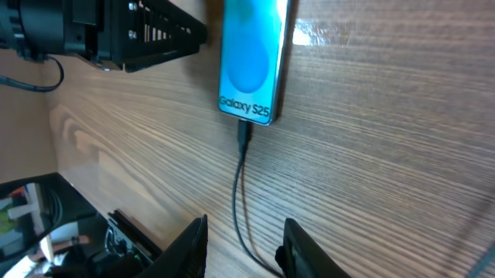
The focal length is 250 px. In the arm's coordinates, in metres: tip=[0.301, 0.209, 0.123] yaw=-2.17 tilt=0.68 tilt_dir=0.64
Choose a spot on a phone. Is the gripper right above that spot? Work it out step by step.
Phone: pixel (255, 18)
Going straight down, the gripper lands at: (348, 153)
Error right in the image ≈ -0.084 m
Error up in the image ≈ 0.109 m
Image right, in the arm's axes = (cos(yaw), sin(yaw)) = (cos(-2.17), sin(-2.17)) = (-0.564, -0.826)
Image up, in the arm's axes = (-sin(yaw), cos(yaw)) = (0.826, -0.564)
Move = error right × image right + error up × image up = -0.084 × (-0.564, -0.826) + 0.109 × (0.826, -0.564) = (0.137, 0.008) m
Goal = tip + move = (0.301, 0.209) + (0.137, 0.008) = (0.438, 0.217) m
Distance to move = √(0.137² + 0.008²) = 0.137 m
Lined up (within 0.02 m)? 0.137 ≥ 0.02, so no
